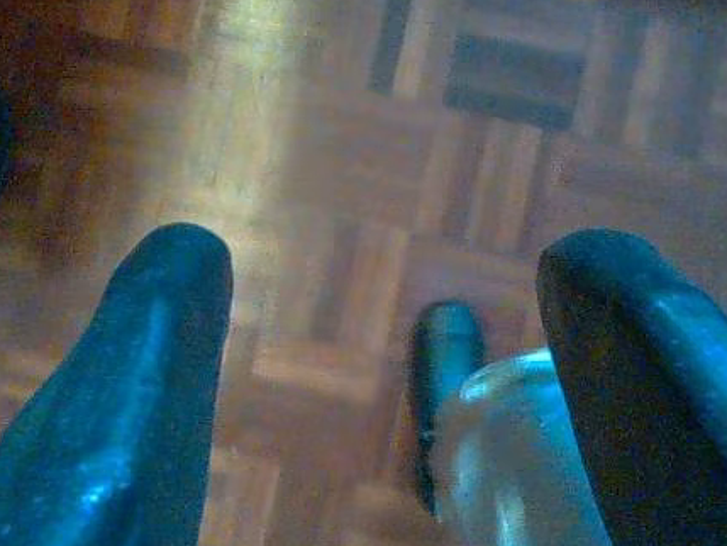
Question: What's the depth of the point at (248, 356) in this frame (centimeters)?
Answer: Roughly 69.5 centimeters from the viewpoint.

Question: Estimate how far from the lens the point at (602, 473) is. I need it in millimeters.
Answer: 88 millimeters, roughly.

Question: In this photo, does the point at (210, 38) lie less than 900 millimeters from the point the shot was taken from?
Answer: yes

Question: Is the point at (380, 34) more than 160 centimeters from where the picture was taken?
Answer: no

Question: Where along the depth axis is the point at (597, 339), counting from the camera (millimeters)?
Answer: Maybe 86 millimeters.

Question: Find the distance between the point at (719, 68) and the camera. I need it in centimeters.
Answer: I'd say 65.6 centimeters.

